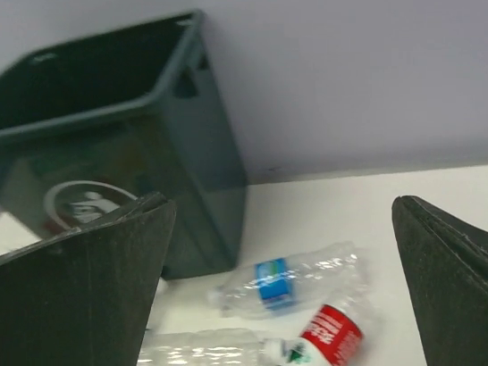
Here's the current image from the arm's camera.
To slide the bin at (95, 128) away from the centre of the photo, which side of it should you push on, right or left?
Right.
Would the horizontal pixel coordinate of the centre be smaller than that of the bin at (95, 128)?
No.
